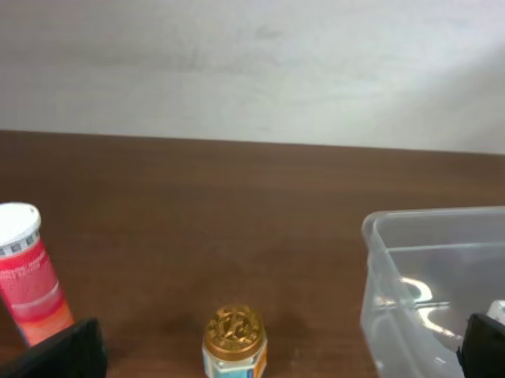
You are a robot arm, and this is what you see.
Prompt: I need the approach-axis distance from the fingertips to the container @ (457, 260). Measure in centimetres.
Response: 20.9 cm or so.

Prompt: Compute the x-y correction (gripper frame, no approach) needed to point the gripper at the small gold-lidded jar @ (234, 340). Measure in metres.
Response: The alignment correction needed for the small gold-lidded jar @ (234, 340) in the end effector's frame is 0.034 m left and 0.112 m down.

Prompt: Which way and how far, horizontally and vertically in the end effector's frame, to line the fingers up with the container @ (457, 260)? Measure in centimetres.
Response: In gripper coordinates, pointing the fingers straight at the container @ (457, 260) calls for a shift of 15.5 cm right and 12.0 cm down.

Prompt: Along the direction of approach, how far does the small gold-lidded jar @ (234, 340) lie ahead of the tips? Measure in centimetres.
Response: Approximately 10.5 cm.

